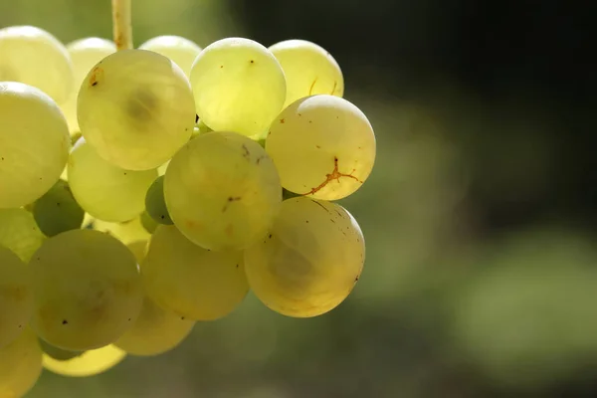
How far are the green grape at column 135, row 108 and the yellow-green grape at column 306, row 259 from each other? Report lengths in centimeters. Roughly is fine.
Close to 3 centimeters.
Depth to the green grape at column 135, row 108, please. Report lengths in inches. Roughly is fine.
Close to 5 inches.
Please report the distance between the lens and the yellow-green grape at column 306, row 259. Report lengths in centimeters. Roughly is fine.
About 12 centimeters from the camera.
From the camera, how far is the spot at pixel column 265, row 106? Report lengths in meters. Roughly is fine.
Depth: 0.13 meters.
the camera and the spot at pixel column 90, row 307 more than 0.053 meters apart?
yes
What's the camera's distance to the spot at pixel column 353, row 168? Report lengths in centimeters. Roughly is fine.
12 centimeters, roughly.
